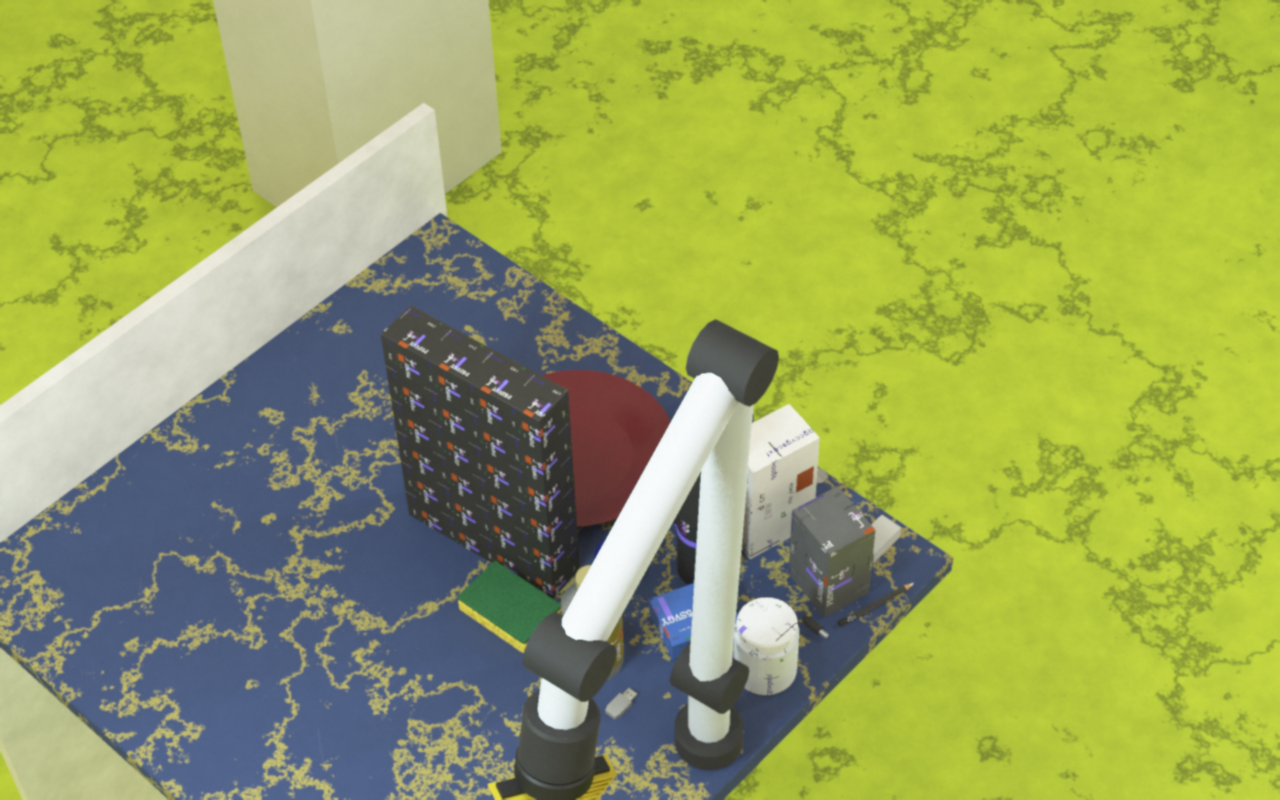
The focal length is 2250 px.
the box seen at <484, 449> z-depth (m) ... 2.44
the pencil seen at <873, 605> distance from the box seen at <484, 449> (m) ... 0.48
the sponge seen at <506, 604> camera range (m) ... 2.54
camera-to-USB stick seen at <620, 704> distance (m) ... 2.48
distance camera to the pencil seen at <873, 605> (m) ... 2.56
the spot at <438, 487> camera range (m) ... 2.57
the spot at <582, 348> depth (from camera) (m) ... 2.82
